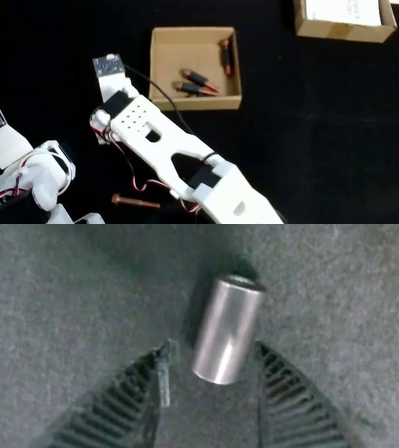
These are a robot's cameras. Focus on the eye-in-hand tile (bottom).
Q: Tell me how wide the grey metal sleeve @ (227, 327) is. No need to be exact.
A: 18 mm
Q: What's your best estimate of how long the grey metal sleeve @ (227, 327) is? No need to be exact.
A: 38 mm
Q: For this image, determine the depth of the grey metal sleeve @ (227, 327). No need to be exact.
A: 134 mm
